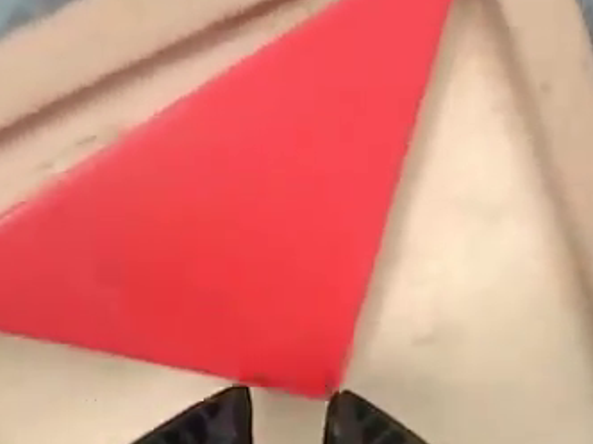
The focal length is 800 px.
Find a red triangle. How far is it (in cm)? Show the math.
Location: (209, 254)
Edges: (167, 108), (341, 382)
Apparent size = √((341 - 167)² + (382 - 108)²) = 325 px
True size ≈ 4.9 cm
Distance from the camera = focal length × true size / apparent size = 800 × 4.9 / 325 = 12.1 cm
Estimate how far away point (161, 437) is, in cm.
10.6
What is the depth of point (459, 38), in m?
0.12
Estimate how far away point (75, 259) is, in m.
0.12
